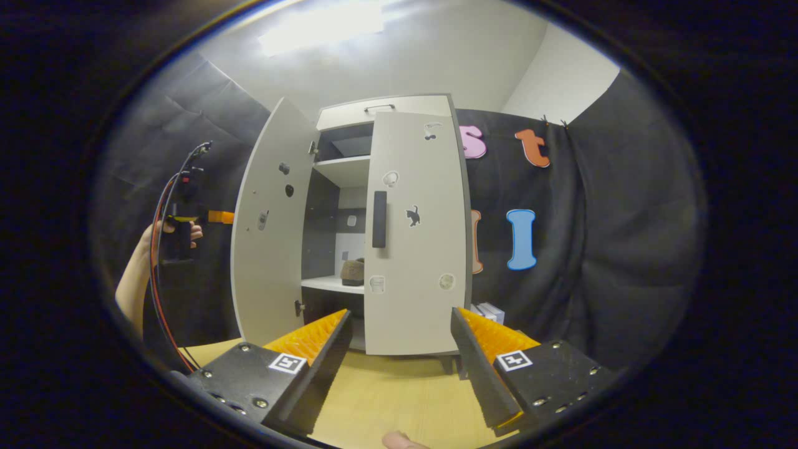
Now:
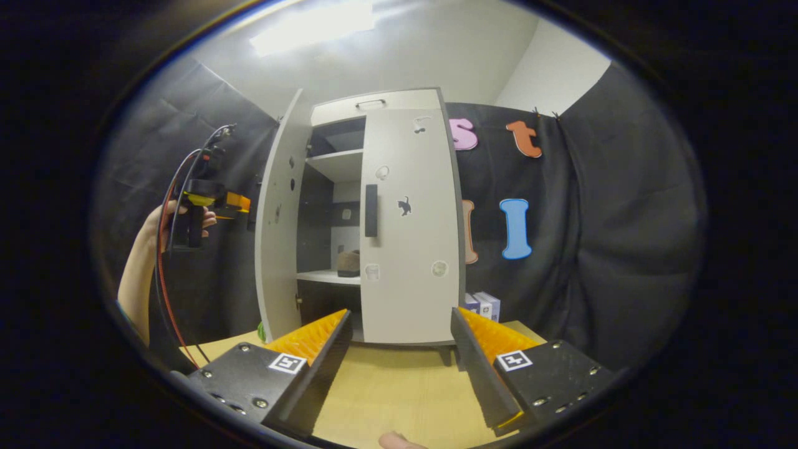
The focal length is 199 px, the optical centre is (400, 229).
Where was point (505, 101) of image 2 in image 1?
[514, 108]
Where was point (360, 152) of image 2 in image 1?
[367, 158]
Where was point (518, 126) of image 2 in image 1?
[527, 135]
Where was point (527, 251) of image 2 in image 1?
[532, 261]
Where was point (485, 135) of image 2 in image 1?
[494, 143]
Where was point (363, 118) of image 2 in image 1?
[371, 123]
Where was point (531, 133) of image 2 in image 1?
[539, 142]
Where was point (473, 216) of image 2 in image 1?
[480, 226]
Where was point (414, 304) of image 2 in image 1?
[420, 315]
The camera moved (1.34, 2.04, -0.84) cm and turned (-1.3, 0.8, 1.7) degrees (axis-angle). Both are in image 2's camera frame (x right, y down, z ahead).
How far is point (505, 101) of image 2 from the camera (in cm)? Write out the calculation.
Same point in image 1: (514, 108)
Lens distortion: too large to triangulate
Depth by eye ≈ 145.5 cm
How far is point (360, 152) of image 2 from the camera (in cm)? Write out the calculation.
Same point in image 1: (367, 158)
Lens distortion: too large to triangulate
Depth by eye ≈ 60.4 cm
